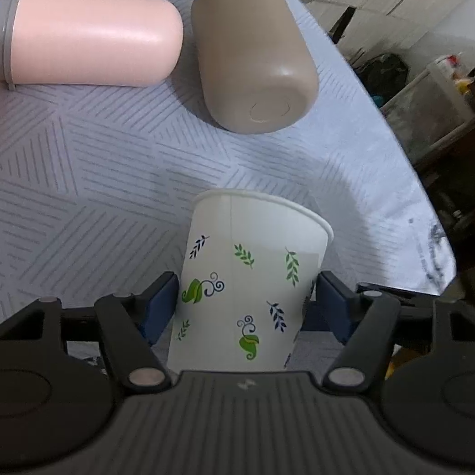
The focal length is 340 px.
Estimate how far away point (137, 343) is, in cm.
7.2
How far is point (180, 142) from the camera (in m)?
0.213
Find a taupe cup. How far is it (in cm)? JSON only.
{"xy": [258, 75], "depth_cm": 18.0}
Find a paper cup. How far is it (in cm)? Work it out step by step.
Pixel: (256, 249)
Endpoints: (181, 275), (305, 298)
Apparent size = sqrt((305 - 181)^2 + (298 - 275)^2) = 126 px
True size ≈ 5.1 cm
Depth = focal length * true size / apparent size = 340 * 5.1 / 126 = 13.8 cm
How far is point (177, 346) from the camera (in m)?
0.127
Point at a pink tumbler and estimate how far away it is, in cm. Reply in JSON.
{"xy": [48, 33], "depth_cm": 14.2}
